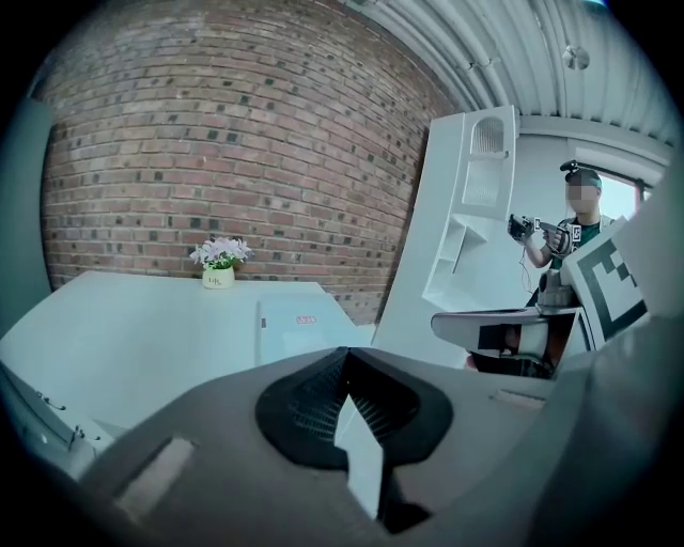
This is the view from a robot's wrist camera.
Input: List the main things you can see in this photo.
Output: A brick wall, a potted plant with pale flowers, a white surface, a white cabinet, a person and part of a gripper are in view.
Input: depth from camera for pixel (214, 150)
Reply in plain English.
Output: About 0.422 meters from the camera.
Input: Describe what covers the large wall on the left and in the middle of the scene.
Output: Reddish-brown bricks
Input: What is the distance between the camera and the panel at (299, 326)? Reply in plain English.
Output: 0.374 meters.
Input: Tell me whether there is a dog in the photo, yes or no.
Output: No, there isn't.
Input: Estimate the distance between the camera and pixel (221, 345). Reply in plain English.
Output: Approximately 0.319 meters.
